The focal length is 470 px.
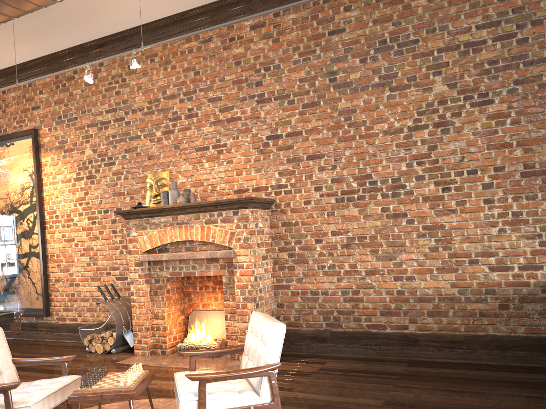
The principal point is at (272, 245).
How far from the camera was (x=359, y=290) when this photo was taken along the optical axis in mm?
5401

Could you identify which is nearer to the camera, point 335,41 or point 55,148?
point 335,41

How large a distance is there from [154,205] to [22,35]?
2936 mm

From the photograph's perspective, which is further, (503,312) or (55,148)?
(55,148)

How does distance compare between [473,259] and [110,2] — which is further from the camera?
[110,2]

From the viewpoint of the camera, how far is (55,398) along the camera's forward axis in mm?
3308

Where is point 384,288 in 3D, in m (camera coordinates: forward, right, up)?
(5.28, 1.24, -0.49)

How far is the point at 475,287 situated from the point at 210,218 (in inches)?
118

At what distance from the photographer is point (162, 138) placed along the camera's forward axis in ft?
21.3

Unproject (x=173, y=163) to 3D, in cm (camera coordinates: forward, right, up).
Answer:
(644, -135, 111)

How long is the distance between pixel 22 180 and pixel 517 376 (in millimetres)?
7500

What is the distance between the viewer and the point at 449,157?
4.94 meters

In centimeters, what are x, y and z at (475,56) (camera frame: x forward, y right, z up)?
(480, 206, 192)

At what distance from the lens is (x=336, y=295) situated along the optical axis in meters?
5.52

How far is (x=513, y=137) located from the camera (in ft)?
15.4

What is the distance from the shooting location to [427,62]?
16.4 feet

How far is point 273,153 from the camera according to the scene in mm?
5798

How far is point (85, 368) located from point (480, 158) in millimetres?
5041

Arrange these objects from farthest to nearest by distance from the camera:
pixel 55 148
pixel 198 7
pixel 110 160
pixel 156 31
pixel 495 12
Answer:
pixel 55 148, pixel 110 160, pixel 156 31, pixel 198 7, pixel 495 12

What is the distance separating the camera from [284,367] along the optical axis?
5.19m

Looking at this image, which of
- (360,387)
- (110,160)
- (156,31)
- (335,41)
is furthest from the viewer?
(110,160)

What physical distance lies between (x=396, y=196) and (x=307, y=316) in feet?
5.76

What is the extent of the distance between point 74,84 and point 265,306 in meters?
4.58
